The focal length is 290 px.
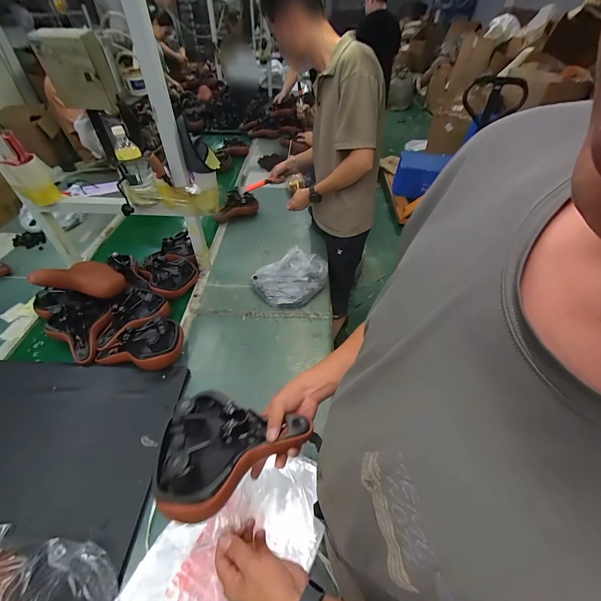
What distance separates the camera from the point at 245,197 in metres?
1.451

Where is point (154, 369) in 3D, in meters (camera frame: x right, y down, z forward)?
(-0.430, 0.204, 0.846)

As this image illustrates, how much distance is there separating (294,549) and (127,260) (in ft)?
3.641

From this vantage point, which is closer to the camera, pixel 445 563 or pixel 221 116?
pixel 445 563

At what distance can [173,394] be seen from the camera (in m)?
0.820

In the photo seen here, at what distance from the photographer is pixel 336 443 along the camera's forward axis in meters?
0.342

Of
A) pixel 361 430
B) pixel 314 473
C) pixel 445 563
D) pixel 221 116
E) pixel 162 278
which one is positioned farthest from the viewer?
pixel 221 116

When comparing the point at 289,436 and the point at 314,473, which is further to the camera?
the point at 314,473

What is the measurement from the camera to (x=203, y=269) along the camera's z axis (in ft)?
3.840

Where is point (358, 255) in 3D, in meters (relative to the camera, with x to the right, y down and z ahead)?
(0.259, -0.203, 1.281)

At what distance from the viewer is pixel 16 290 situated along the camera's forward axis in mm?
1121

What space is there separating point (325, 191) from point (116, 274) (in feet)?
2.712

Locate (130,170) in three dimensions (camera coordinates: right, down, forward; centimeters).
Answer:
(-54.4, -41.8, 91.8)

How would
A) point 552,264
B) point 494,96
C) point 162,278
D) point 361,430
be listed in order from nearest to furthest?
point 552,264 < point 361,430 < point 162,278 < point 494,96

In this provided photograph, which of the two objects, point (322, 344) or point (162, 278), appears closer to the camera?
point (322, 344)

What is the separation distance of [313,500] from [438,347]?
25.06 inches

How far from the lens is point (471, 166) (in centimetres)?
25.5

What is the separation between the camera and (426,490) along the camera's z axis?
19.5 cm

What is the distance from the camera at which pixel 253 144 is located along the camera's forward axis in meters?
2.139

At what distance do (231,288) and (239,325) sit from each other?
18.8 centimetres

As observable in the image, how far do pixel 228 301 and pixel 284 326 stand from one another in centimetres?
24.1

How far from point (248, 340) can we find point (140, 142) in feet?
6.012

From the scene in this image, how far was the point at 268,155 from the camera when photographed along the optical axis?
2008 millimetres
